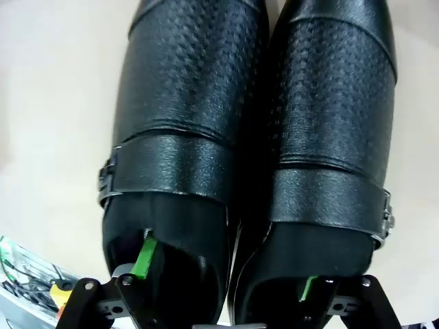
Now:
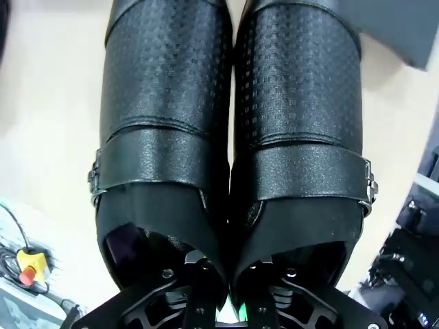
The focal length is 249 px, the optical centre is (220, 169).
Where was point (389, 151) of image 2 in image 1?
out of view
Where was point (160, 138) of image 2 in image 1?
moved
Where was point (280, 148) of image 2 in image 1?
moved
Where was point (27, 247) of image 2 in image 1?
[61, 279]
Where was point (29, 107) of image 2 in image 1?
[21, 133]
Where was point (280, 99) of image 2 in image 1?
moved
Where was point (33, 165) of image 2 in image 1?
[44, 215]
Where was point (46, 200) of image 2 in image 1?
[73, 259]
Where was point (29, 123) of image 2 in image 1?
[24, 156]
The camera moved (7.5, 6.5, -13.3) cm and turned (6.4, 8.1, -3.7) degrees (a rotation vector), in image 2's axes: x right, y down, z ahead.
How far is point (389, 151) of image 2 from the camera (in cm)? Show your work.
Match in image 1: out of view, so can't triangulate
Depth ≈ 31.1 cm
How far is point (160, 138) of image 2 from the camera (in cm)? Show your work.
Match in image 1: it moved, so can't triangulate
Depth ≈ 9.8 cm
